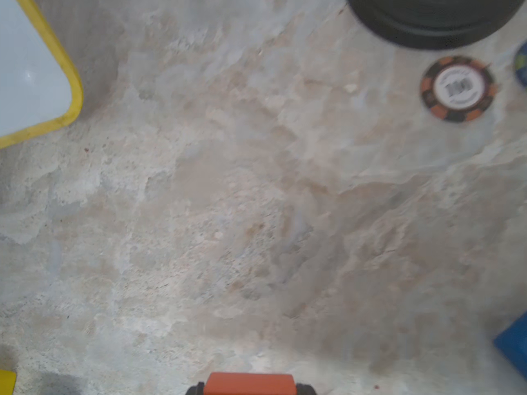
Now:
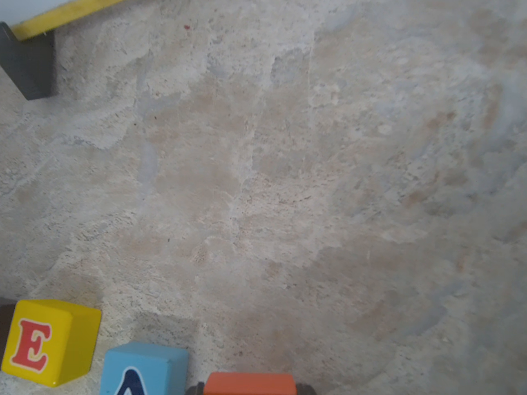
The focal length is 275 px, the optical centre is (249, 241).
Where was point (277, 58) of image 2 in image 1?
[149, 178]
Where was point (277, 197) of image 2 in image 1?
[145, 284]
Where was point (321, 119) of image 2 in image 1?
[178, 225]
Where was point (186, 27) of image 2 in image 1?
[86, 150]
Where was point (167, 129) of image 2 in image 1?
[69, 230]
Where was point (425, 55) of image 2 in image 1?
[248, 181]
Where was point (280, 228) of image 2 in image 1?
[147, 308]
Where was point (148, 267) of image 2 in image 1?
[52, 338]
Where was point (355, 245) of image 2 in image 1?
[196, 320]
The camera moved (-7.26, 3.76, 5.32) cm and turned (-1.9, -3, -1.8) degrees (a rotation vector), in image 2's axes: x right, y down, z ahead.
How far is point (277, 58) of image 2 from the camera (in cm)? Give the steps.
In image 1: (149, 178)
Lens distortion: small, but non-square pixels can throw off triangulation
Estimated depth ~ 14.1 cm
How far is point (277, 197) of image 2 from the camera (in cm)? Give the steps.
In image 1: (145, 284)
Lens distortion: small
With the camera's turn undone = (145, 284) rotated by (1.9, 3, 1.8) degrees = (160, 271)
Shift in x = 160 - 277 = -117 px
Pixels from centre = 160 - 249 = -89 px
Depth = (focal length * move right - pixels from centre * move ahead) / shift = (275 * (-7.26) - (-89) * 5.32) / (-117) = (-1996.5 - (-473.48)) / (-117) = -1523.02 / (-117) = 13.0 cm
